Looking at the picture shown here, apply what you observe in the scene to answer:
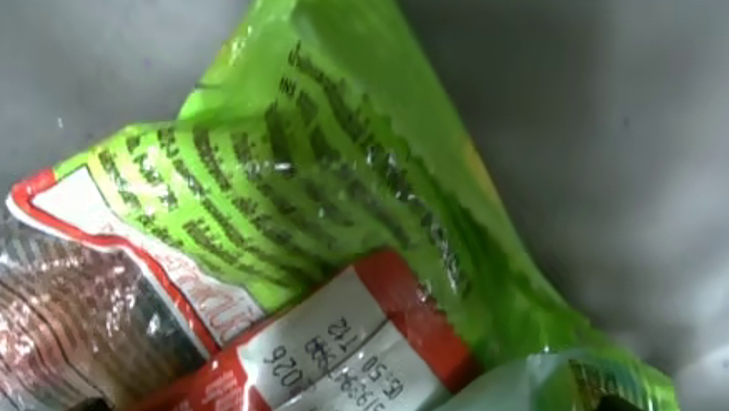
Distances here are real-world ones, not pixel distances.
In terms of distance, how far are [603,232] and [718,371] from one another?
0.172ft

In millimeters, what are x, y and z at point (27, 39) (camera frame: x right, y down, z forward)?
(-60, -29, 95)

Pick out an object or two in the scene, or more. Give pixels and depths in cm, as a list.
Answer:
- green packet [323,202]: 7.4 cm

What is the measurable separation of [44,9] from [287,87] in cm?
5.5

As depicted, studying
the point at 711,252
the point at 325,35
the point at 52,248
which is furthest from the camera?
the point at 711,252

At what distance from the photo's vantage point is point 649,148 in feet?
0.352

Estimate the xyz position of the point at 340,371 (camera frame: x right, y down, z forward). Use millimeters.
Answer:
(-4, 27, 87)

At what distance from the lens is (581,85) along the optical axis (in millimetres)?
102

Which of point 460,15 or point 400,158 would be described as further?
point 460,15

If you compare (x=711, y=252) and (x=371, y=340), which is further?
(x=711, y=252)

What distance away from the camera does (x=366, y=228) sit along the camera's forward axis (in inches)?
3.10

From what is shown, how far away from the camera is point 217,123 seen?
2.87 inches

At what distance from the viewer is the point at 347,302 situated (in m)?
0.085

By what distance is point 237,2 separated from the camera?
94mm

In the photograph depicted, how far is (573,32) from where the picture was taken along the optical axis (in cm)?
9.8

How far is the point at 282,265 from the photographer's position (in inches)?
3.35
